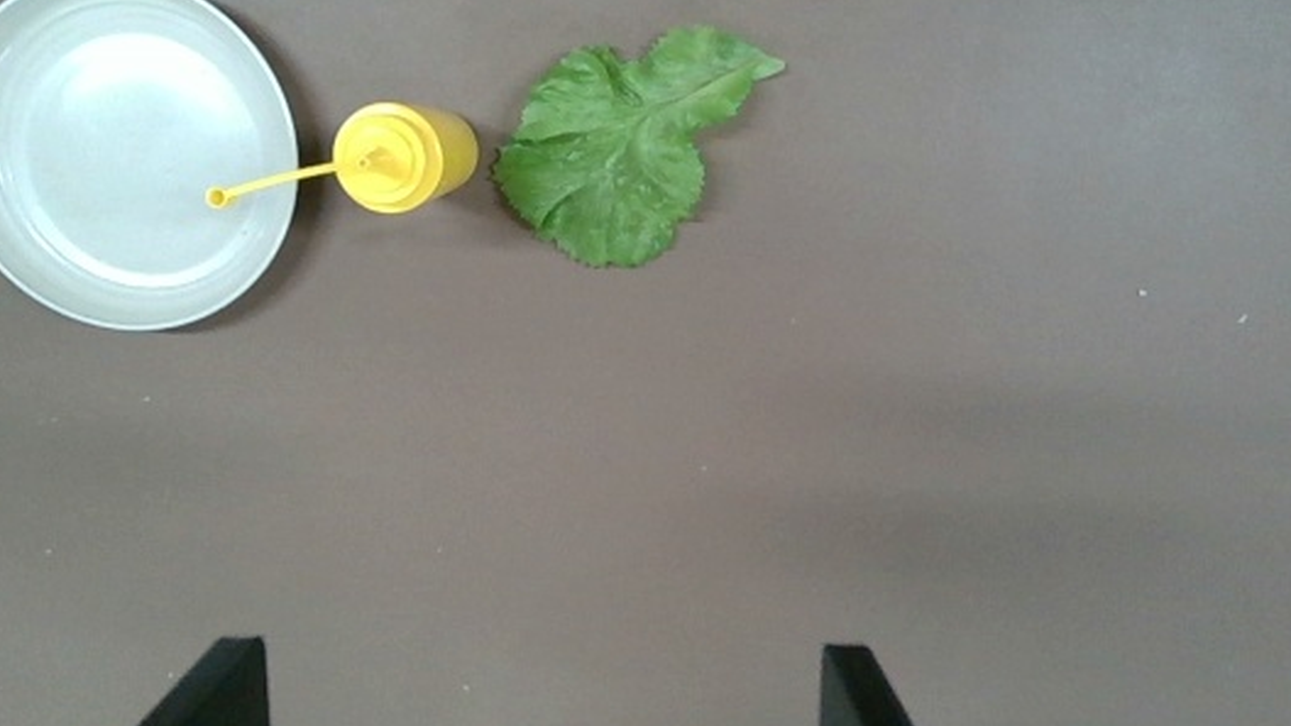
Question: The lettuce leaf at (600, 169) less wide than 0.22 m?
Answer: yes

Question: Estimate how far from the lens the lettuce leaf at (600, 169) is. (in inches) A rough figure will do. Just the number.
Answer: 21

